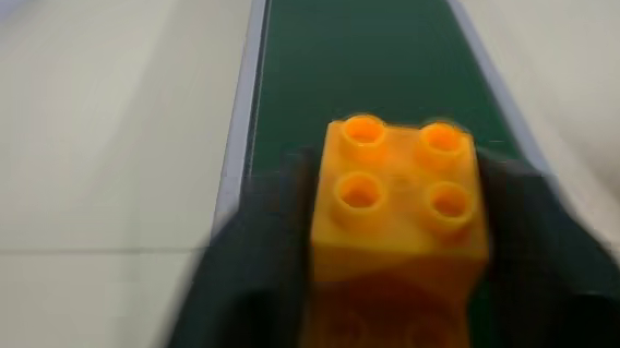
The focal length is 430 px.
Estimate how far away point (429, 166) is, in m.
0.087
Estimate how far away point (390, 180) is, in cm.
8.5
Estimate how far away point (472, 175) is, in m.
0.086
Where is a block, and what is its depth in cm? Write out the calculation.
Pixel: (400, 202)
Endpoints: (318, 195), (484, 218)
Span in the image = √((484 - 318)² + (218 - 195)²) = 168 px
Actual span ≈ 3.2 cm
Depth = focal length · actual span / span in the image = 430 · 3.2 / 168 = 8.2 cm
